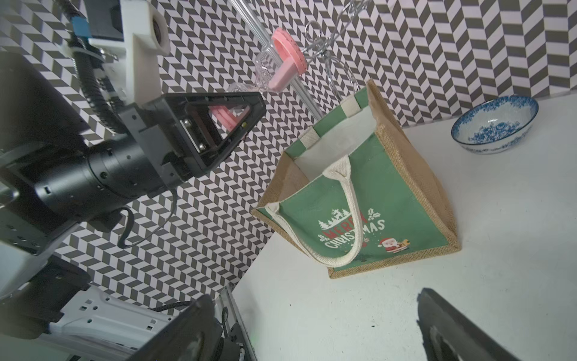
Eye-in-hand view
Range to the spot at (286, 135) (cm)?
82.3

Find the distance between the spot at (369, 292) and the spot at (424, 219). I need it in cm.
16.8

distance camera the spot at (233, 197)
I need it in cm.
73.4

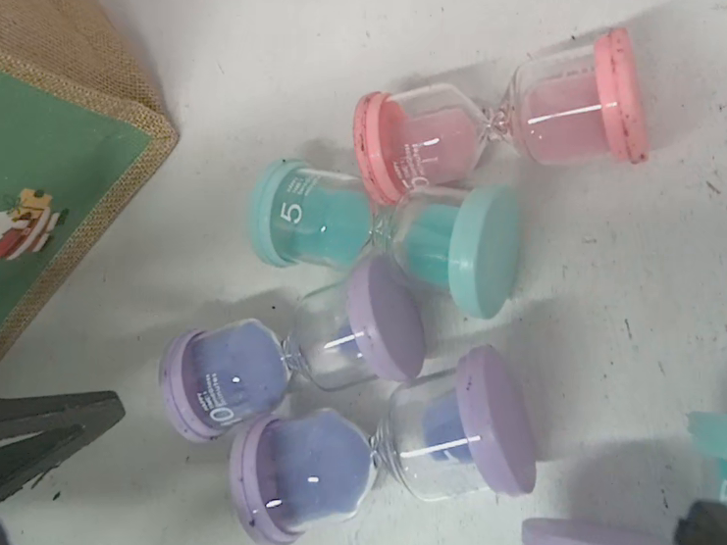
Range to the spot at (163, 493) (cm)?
29.9

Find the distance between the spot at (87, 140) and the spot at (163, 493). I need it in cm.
16.5

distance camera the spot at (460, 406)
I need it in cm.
21.6

